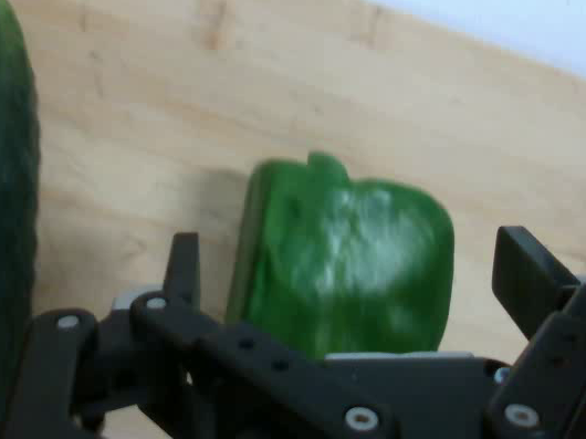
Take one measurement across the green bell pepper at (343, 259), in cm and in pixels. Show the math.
Real size ≈ 6.7 cm
Edges: (239, 241), (453, 278)
Size in pixels = √((453 - 239)² + (278 - 241)²) = 217 px
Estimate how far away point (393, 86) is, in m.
0.28
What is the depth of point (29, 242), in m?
0.22
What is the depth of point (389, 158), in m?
0.27
